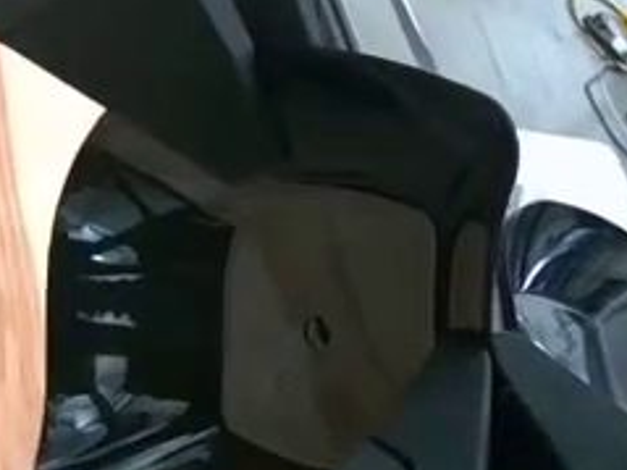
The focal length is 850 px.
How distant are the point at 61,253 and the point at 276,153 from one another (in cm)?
4.1

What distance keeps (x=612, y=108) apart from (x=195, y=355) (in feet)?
10.37

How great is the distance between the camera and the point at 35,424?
0.29 m

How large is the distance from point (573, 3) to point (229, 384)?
3.53m

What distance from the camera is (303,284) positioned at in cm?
11.7

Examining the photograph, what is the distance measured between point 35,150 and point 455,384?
290 mm

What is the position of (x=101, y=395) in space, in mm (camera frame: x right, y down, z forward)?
(-31, 23, 129)

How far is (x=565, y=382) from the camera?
3.43 inches

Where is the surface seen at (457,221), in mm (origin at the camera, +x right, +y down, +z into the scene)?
(18, -2, 101)

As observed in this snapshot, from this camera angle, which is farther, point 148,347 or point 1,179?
point 1,179

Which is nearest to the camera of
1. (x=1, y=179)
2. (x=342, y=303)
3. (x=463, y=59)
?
(x=342, y=303)

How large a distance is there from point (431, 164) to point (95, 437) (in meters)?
0.07

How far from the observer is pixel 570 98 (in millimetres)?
2955

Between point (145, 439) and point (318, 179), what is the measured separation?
0.158ft

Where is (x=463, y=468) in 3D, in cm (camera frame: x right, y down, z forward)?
(1.2, 1.9, 6.8)

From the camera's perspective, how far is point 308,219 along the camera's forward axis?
11.3 centimetres

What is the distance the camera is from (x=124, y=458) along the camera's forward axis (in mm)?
128

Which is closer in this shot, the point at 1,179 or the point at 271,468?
the point at 271,468

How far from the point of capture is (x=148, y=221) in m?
0.12

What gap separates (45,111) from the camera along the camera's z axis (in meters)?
0.36

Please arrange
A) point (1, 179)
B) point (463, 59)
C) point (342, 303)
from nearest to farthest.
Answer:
point (342, 303)
point (1, 179)
point (463, 59)

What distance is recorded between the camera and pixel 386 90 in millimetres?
99

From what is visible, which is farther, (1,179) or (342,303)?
(1,179)
